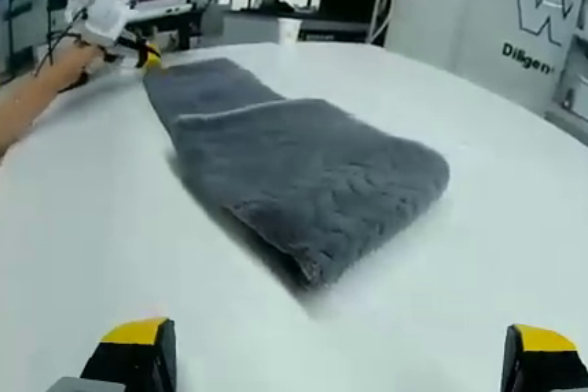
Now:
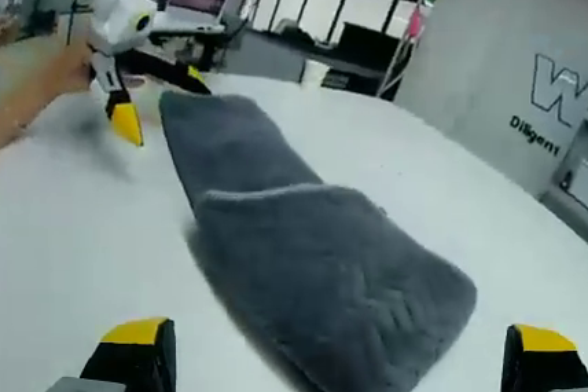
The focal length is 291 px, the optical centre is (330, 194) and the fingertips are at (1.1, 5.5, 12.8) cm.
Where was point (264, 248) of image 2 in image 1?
[227, 147]
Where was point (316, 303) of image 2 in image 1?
[273, 179]
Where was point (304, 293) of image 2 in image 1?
[263, 174]
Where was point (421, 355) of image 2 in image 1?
[377, 209]
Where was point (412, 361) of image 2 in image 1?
[366, 212]
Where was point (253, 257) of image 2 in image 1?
[217, 154]
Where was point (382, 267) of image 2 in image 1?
[343, 150]
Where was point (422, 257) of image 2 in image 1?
[386, 140]
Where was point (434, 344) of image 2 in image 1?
[395, 202]
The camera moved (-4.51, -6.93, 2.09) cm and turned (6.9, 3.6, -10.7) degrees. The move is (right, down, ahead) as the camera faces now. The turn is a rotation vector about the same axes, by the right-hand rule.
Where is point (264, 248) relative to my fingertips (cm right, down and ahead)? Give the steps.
In image 1: (227, 147)
Lens distortion: too large to triangulate
Estimated depth ≈ 20.7 cm
Right of the camera ≈ -4.9 cm
Down from the camera ≈ 4.0 cm
From the fingertips = (right, down, depth) - fingertips = (-4.9, 4.0, 20.7) - (1.1, 5.5, 12.8) = (-6.0, -1.5, 7.9) cm
Is that point where the fingertips would close? no
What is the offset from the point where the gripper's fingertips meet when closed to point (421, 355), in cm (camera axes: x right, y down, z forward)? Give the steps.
In image 1: (377, 209)
Lens distortion: too large to triangulate
Estimated depth ≈ 16.8 cm
Right of the camera ≈ 6.1 cm
Down from the camera ≈ 10.9 cm
From the fingertips = (right, down, depth) - fingertips = (6.1, 10.9, 16.8) - (1.1, 5.5, 12.8) = (5.0, 5.4, 4.0) cm
Is that point where the fingertips would close? no
